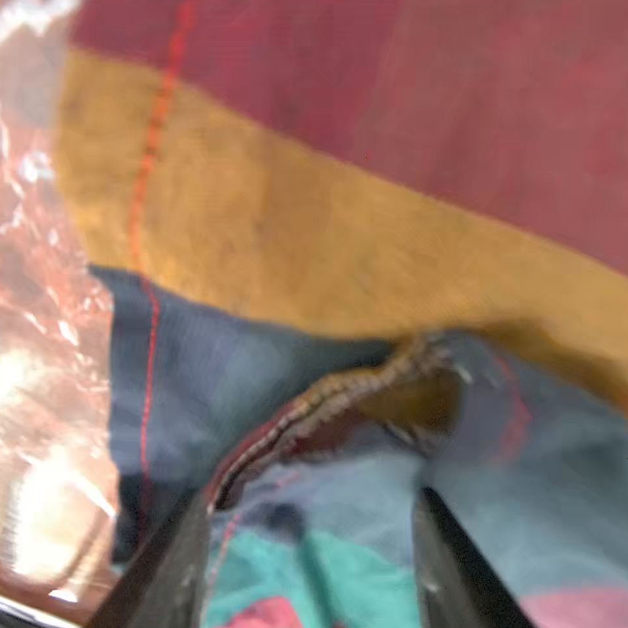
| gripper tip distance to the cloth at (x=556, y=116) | 3 inches |
